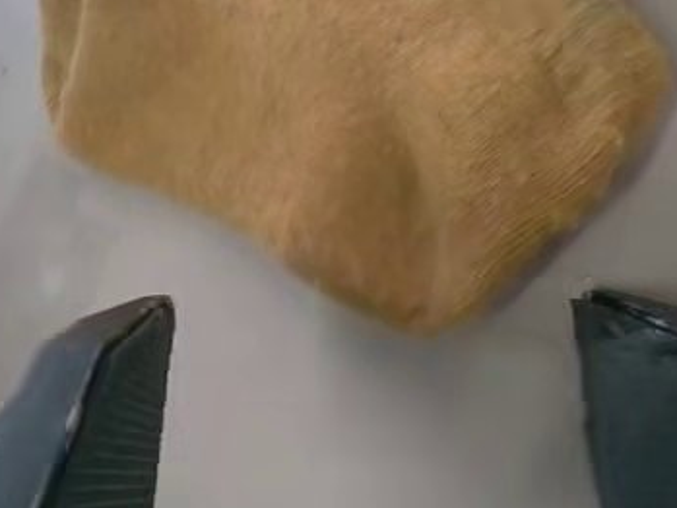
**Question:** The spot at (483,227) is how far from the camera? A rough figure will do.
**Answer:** 10 centimeters

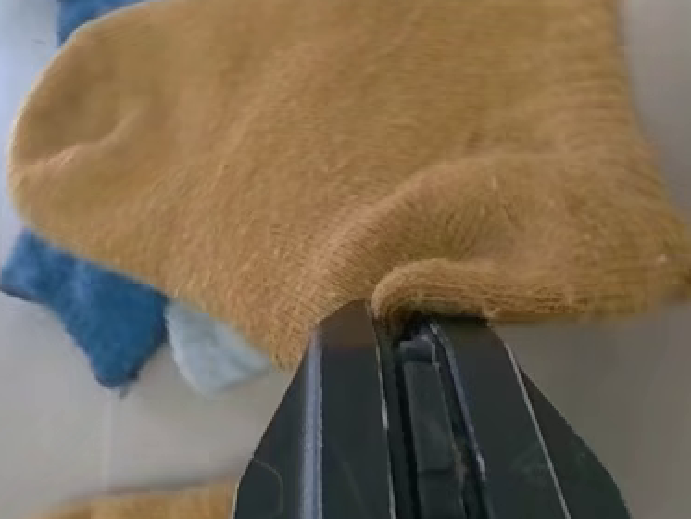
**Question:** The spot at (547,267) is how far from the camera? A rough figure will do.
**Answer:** 9 centimeters

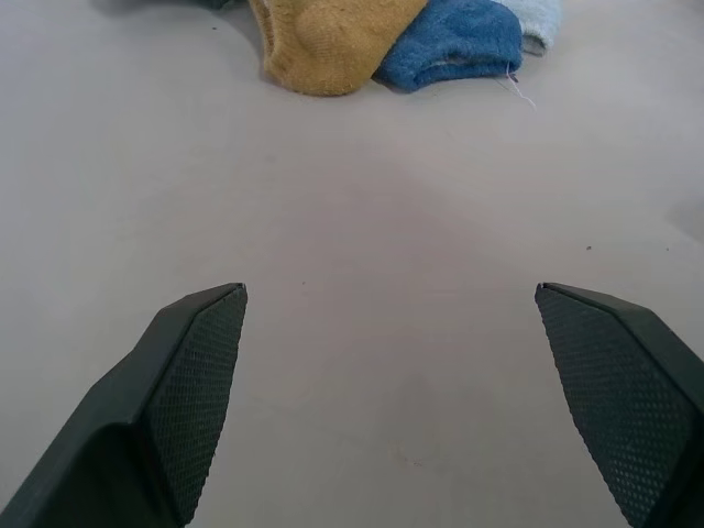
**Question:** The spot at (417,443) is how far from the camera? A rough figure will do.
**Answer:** 12 centimeters

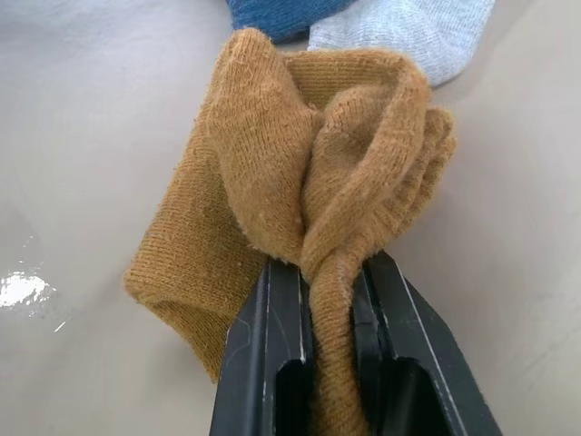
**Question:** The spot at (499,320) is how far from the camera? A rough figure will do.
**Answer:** 9 centimeters

